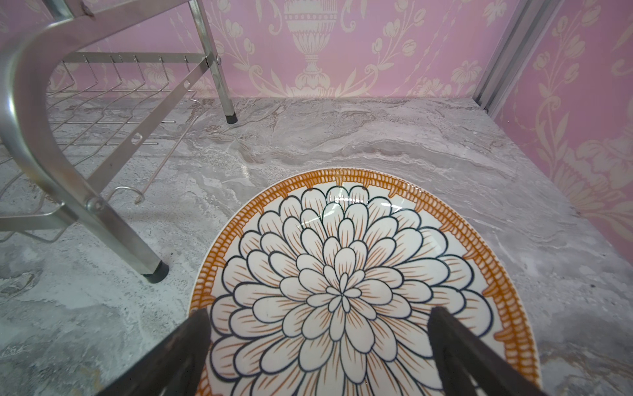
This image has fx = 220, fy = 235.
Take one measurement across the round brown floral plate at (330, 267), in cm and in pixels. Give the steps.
Actual size ≈ 20.8 cm
Edges: (196, 282), (510, 282)
Size in the image = 510 - 196 = 314 px
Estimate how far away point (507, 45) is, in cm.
35.6
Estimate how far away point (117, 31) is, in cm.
14.5
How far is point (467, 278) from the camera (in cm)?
16.5
